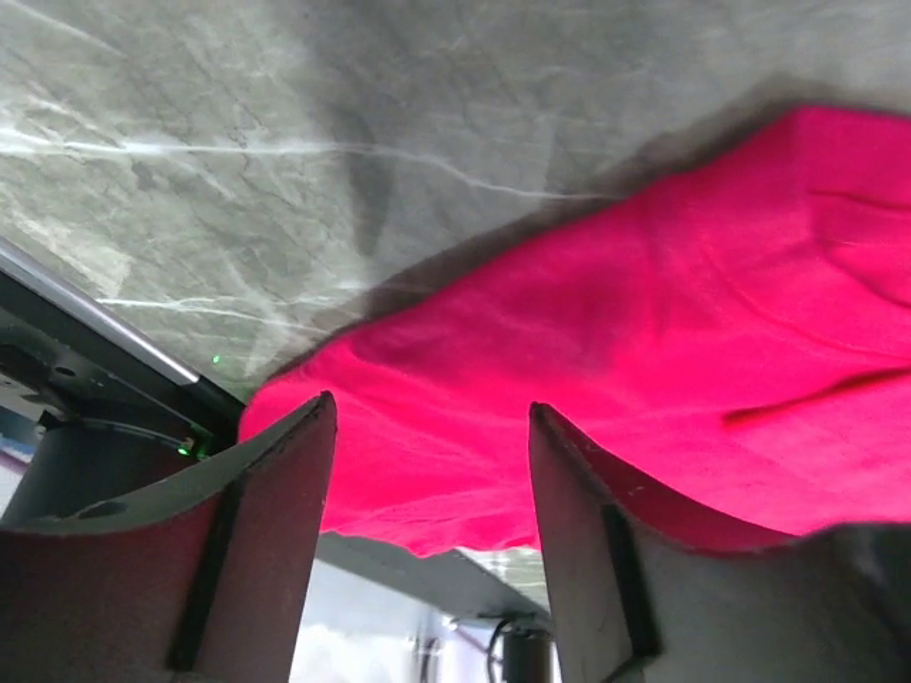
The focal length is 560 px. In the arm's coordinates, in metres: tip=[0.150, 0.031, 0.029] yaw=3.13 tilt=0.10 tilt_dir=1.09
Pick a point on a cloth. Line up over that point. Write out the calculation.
Cloth: at (716, 323)
Where the gripper would land: (436, 353)
Offset right in the image ~ 0.073 m
Offset up in the image ~ 0.018 m
Image right, in the arm's axes = (cos(yaw), sin(yaw)) = (cos(3.13), sin(3.13)) = (-1.000, 0.012)
Image up, in the arm's axes = (-sin(yaw), cos(yaw)) = (-0.012, -1.000)
Move = offset right * image right + offset up * image up = 0.073 * (-1.000, 0.012) + 0.018 * (-0.012, -1.000) = (-0.073, -0.017) m
Goal = tip + move = (0.150, 0.031) + (-0.073, -0.017) = (0.077, 0.014) m
Length of the move = sqrt((-0.073)**2 + (-0.017)**2) = 0.075 m
Lined up before the move (within 0.02 m)? 0.075 >= 0.02, so no
